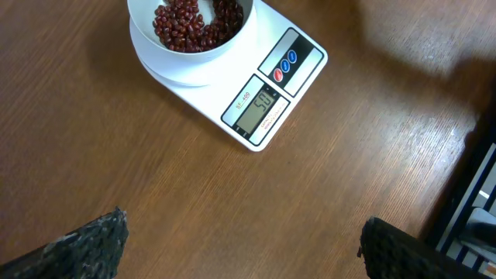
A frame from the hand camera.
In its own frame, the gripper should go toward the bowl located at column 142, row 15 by 0.106 meters to the left and 0.074 meters up.
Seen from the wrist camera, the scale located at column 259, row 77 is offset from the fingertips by 0.013 meters to the right.
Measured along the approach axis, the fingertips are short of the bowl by 0.208 meters.
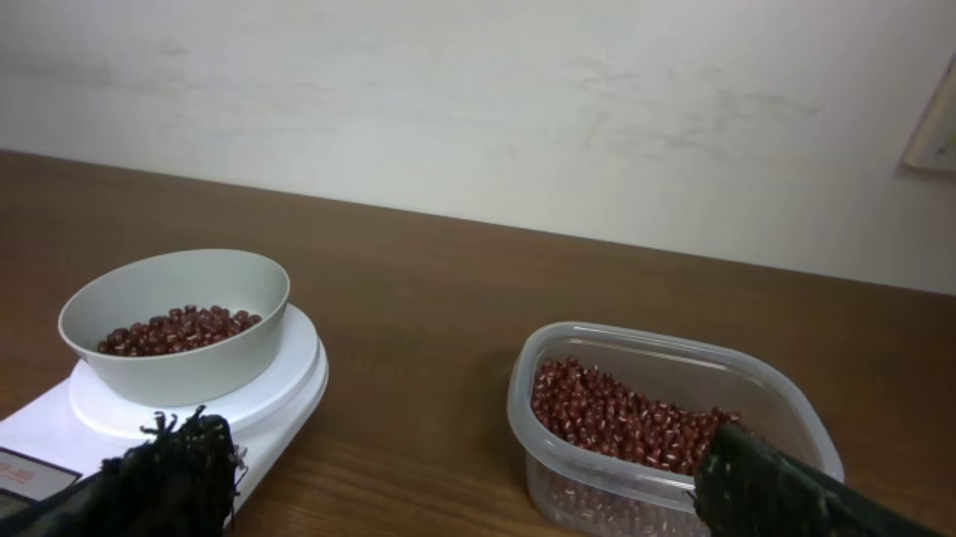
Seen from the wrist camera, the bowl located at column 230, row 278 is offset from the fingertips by 0.173 meters to the left.
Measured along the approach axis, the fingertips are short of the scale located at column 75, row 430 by 0.136 meters.
